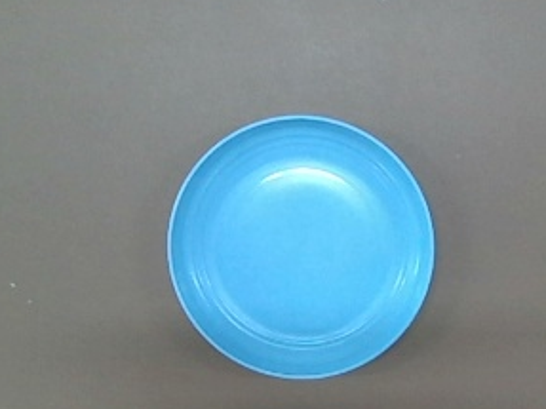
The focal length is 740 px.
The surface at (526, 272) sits 55.8 cm from the camera.
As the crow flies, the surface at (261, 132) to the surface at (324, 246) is 9.7 cm.
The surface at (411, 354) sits 56.9 cm from the camera.
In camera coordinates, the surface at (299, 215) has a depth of 56.4 cm.
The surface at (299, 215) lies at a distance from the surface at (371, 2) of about 16.8 cm.
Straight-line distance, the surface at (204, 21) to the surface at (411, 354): 30.0 cm.
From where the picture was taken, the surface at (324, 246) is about 56.3 cm away.
